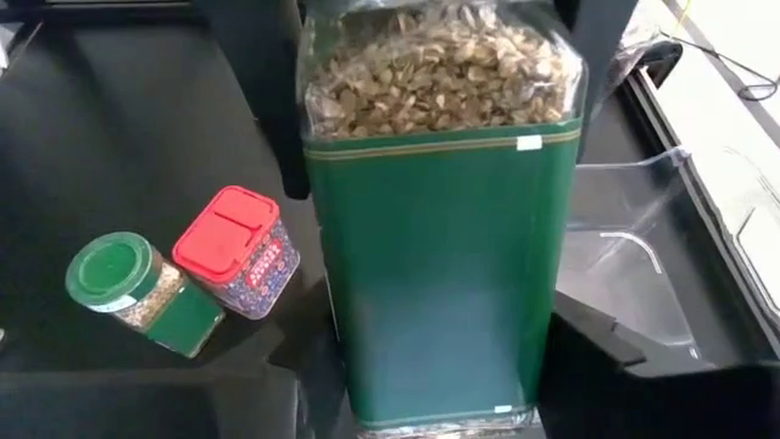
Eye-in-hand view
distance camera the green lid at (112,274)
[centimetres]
Depth: 22.1cm.
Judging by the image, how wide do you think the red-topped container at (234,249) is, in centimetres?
roughly 8.6cm
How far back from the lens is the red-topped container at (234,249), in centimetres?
Depth: 25.8cm.
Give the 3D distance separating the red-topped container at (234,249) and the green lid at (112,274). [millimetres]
About 67mm, straight-line.
